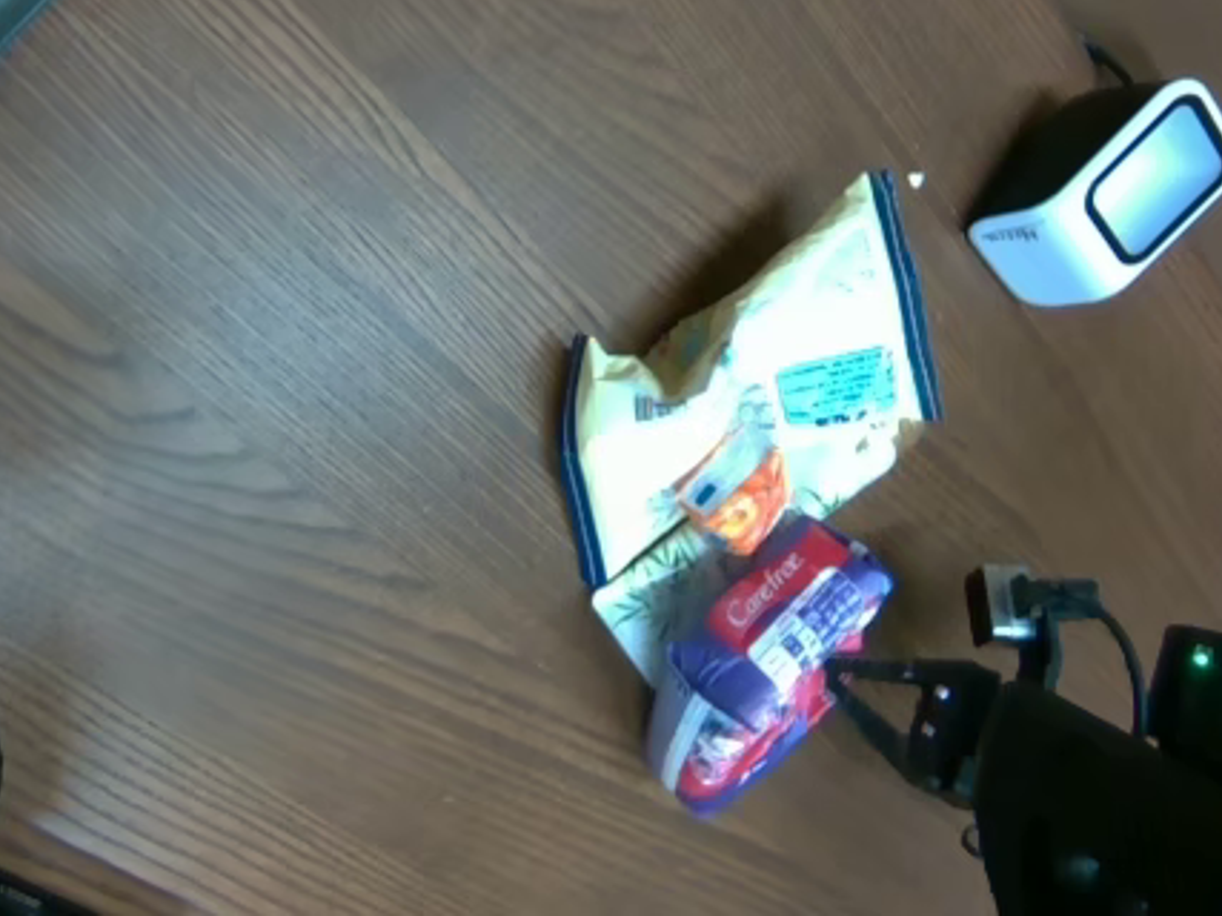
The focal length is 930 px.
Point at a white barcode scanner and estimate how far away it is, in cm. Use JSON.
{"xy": [1114, 173], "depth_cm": 53.0}
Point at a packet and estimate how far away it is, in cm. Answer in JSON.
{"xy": [734, 430], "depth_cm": 46.1}
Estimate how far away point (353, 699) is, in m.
0.451
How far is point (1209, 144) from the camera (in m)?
0.534
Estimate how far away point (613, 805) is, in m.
0.524
